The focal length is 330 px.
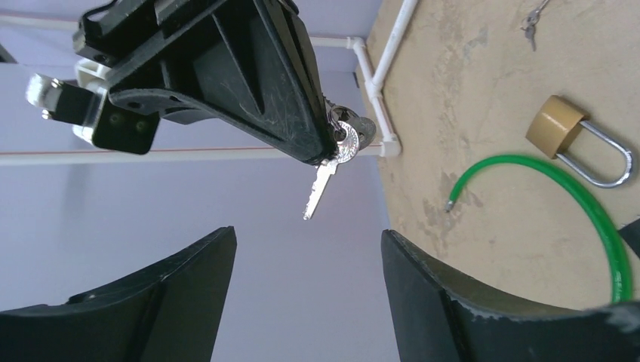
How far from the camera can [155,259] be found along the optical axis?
0.70m

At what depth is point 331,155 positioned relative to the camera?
136 mm

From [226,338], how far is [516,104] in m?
0.68

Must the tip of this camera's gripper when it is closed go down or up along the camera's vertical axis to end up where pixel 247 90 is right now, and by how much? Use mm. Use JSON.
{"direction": "up", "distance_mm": 67}

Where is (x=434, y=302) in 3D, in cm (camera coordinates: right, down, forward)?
(2.6, 2.8, 7.7)

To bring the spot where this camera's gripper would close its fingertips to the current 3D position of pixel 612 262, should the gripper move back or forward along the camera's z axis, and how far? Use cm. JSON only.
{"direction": "forward", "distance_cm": 15.8}

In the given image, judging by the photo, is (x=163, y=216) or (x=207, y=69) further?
(x=163, y=216)

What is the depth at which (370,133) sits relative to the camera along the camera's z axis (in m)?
0.14

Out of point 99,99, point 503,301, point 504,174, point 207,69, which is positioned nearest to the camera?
point 503,301

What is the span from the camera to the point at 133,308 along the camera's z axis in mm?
67

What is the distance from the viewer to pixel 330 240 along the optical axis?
32.04 inches

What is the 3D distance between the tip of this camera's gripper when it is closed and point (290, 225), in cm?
66.6

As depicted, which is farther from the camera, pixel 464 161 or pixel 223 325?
pixel 223 325

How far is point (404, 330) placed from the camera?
10.4 centimetres

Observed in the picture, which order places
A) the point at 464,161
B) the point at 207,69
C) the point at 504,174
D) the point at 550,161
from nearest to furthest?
the point at 207,69 < the point at 550,161 < the point at 504,174 < the point at 464,161

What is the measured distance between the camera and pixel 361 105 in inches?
39.73

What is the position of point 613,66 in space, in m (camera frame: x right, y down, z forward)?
(0.275, -0.112, 0.306)

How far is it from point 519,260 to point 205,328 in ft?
1.44

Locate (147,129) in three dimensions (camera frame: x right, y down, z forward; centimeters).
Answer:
(-12.2, -3.7, 22.2)

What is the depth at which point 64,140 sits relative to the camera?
75.9 centimetres

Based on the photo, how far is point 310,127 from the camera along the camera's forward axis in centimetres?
13.4

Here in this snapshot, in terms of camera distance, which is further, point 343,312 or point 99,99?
point 343,312

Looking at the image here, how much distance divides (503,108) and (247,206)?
1.924 feet

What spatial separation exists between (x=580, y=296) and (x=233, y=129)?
78.2 centimetres

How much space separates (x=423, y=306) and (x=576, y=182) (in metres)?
0.36

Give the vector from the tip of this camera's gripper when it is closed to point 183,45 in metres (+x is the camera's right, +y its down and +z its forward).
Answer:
(-0.059, -0.089, 0.003)

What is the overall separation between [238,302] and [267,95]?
0.66m
